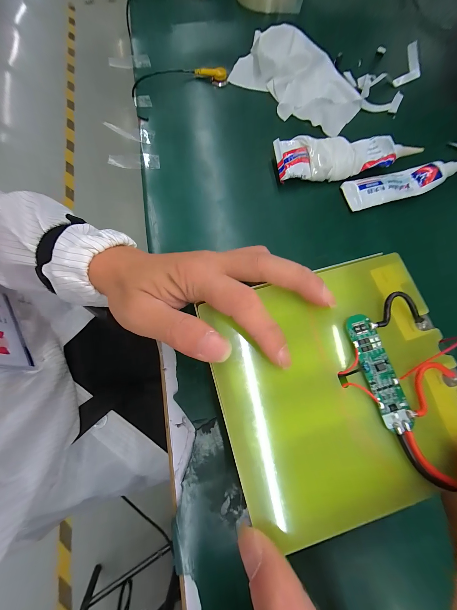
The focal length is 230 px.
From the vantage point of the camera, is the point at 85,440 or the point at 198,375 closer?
the point at 198,375

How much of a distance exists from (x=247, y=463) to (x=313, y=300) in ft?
0.324

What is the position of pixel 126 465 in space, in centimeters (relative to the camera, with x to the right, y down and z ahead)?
(-13.8, 21.7, 31.0)

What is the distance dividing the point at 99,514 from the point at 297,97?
128.2 centimetres

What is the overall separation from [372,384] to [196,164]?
27.2 cm

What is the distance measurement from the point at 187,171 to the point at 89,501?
0.421 metres

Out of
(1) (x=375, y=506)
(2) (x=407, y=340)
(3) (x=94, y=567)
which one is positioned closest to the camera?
(1) (x=375, y=506)

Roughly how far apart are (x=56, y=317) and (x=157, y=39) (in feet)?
1.473

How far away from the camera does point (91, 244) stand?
0.581 ft

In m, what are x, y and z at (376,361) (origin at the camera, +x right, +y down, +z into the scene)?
(0.088, 0.033, 0.135)

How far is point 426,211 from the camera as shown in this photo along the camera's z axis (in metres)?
0.254

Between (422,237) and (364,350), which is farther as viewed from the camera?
(422,237)

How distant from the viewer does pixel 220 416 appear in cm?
19.4

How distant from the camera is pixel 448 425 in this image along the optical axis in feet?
0.434

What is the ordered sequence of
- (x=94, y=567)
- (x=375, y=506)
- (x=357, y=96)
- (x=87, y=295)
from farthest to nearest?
1. (x=94, y=567)
2. (x=357, y=96)
3. (x=87, y=295)
4. (x=375, y=506)

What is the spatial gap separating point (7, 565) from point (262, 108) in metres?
1.300

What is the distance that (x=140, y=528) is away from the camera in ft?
2.646

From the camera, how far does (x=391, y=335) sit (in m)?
0.145

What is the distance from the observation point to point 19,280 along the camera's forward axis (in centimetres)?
22.6

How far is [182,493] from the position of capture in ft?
0.573

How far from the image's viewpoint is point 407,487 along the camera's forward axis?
0.399 ft

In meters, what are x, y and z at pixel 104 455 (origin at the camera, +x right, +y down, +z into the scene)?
(-0.165, 0.200, 0.304)
